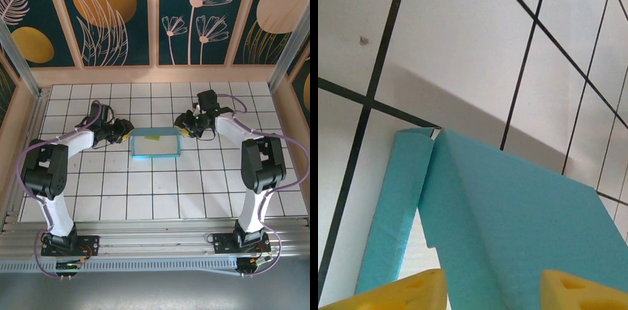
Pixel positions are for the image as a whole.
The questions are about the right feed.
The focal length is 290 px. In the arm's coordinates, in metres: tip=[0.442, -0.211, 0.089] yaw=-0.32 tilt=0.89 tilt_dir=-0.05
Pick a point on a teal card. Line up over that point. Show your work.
Teal card: pixel (533, 233)
Where the gripper would land: (383, 228)
Offset right in the image ≈ 0.053 m
Offset up in the image ≈ -0.008 m
Image right, in the arm's axes = (cos(yaw), sin(yaw)) = (cos(-0.32), sin(-0.32)) = (0.949, -0.315)
Image up, in the arm's axes = (-sin(yaw), cos(yaw)) = (0.315, 0.949)
Move = offset right × image right + offset up × image up = 0.053 × (0.949, -0.315) + (-0.008) × (0.315, 0.949) = (0.048, -0.024) m
Target = tip + move = (0.442, -0.211) + (0.048, -0.024) = (0.490, -0.235) m
Distance to move = √(0.048² + (-0.024)²) = 0.054 m
Lined up already (within 0.02 m)? 0.054 ≥ 0.02, so no
